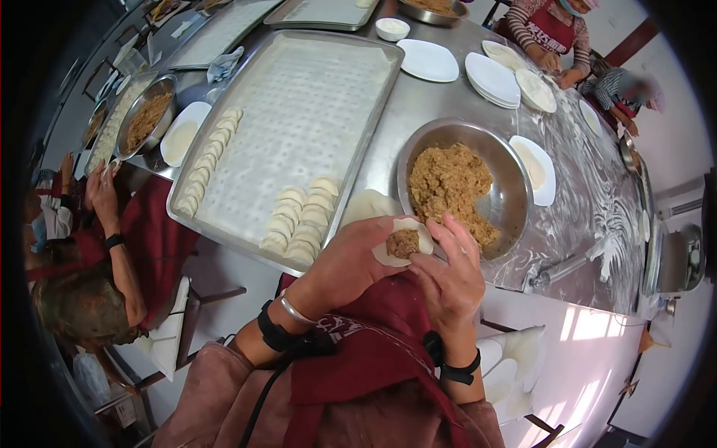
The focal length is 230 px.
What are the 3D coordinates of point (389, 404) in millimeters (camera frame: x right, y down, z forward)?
(19, 181, 180)

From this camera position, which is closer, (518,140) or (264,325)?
(264,325)

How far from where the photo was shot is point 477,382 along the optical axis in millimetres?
275

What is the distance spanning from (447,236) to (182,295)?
0.74 m

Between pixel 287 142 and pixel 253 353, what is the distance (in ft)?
1.30

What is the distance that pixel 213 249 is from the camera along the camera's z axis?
3.092 ft

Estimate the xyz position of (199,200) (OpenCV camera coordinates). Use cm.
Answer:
(-36.4, -5.4, 38.7)

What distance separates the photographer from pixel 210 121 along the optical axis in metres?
0.40

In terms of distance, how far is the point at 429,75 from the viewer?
48.8 centimetres

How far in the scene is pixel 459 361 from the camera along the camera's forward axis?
25.7 cm

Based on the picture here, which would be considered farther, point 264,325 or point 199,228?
point 199,228

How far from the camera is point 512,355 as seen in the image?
530 mm

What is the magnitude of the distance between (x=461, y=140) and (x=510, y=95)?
10.56 inches

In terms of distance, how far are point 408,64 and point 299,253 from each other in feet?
1.74

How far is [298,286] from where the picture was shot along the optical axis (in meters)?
0.23

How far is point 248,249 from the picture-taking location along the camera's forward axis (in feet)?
1.20

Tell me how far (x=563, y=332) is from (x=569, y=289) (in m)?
1.29

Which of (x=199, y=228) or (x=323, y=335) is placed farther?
(x=199, y=228)

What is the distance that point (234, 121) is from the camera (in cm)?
41.6

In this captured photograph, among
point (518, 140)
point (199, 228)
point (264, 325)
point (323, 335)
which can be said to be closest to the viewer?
point (264, 325)

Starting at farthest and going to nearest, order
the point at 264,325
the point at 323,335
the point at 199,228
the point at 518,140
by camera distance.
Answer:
the point at 518,140 → the point at 199,228 → the point at 323,335 → the point at 264,325

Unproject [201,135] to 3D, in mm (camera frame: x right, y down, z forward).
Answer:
(-388, -207, 390)

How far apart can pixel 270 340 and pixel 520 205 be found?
0.50 meters
